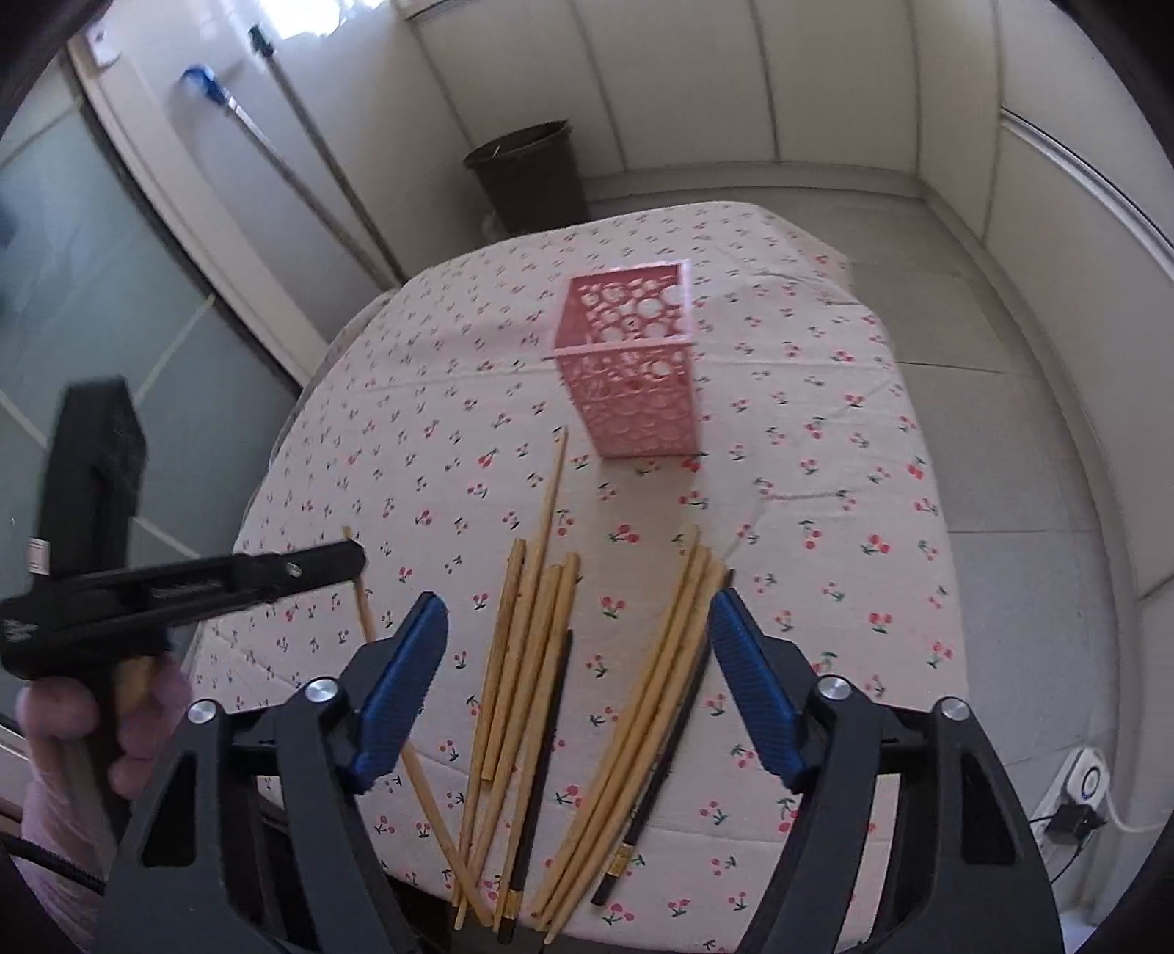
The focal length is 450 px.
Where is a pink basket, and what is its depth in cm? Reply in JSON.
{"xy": [625, 326], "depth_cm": 28.0}
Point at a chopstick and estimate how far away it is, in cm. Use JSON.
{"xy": [519, 544], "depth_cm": 28.5}
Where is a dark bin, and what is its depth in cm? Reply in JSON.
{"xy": [527, 173], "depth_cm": 79.0}
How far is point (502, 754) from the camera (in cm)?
21.6
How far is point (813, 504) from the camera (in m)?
0.24
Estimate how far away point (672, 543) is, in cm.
25.8
